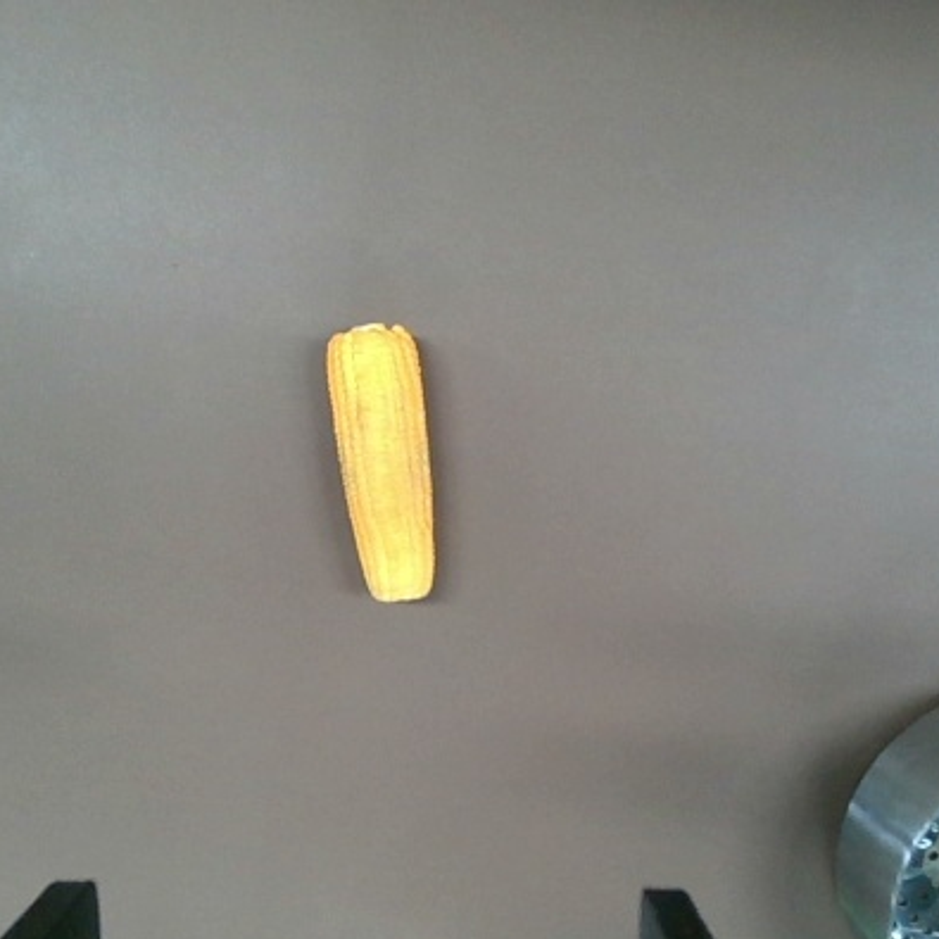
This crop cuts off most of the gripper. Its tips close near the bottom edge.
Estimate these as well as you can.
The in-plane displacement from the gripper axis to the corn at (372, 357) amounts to 0.9 inches left and 5.4 inches up.
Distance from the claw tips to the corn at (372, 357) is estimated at 14.8 inches.
